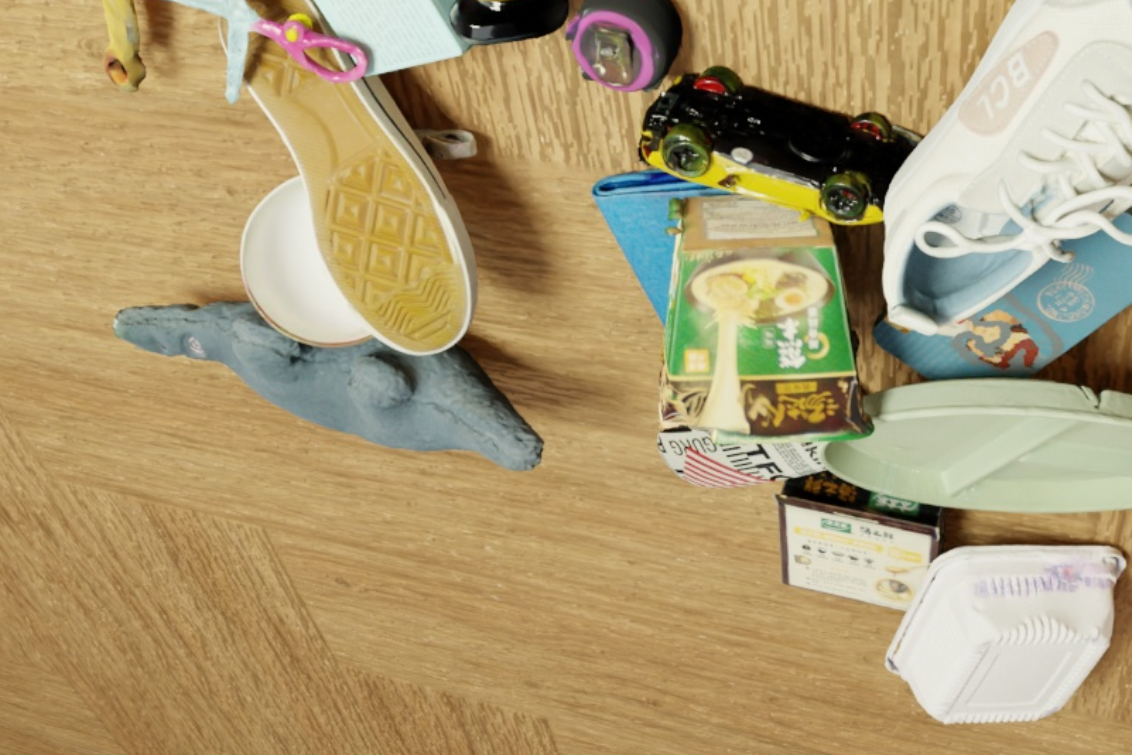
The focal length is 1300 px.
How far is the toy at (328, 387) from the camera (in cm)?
90.7
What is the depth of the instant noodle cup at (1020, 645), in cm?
90.0
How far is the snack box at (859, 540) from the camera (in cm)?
90.9
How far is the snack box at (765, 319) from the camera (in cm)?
69.8
